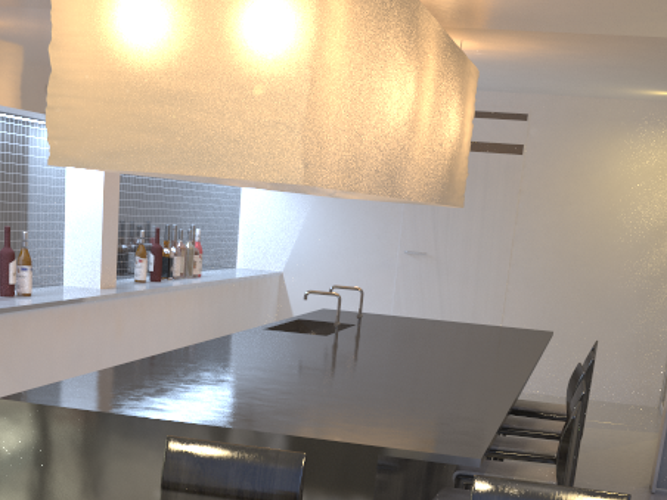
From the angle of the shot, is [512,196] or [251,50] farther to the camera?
[512,196]

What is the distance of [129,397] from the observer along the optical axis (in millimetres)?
2164

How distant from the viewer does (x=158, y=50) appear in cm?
208

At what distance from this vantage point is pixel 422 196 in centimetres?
334

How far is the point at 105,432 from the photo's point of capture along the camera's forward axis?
1995mm

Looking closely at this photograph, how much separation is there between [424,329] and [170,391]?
1.82m

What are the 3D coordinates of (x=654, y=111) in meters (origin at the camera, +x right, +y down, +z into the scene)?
(1.30, -0.51, 5.43)

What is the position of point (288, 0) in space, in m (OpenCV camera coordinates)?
(-0.07, -0.36, 2.04)

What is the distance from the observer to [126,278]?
4.45 meters

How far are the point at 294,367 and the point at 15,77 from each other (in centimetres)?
111

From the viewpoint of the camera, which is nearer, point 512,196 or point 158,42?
point 158,42

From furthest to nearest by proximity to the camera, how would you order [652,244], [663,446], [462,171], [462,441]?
[652,244]
[462,171]
[663,446]
[462,441]

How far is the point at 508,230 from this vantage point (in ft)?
18.2

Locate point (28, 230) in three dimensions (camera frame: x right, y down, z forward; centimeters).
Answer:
(-89, -5, 367)

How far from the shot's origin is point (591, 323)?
5.48m

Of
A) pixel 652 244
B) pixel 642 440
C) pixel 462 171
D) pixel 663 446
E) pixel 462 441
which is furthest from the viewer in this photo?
pixel 652 244

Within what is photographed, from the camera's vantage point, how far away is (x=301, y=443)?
193 cm

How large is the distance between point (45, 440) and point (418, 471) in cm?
78

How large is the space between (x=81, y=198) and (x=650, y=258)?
8.55ft

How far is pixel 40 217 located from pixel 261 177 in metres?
1.85

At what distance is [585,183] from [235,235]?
1534 millimetres

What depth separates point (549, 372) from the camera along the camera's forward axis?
5512 mm

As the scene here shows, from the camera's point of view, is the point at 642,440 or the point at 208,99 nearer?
the point at 208,99
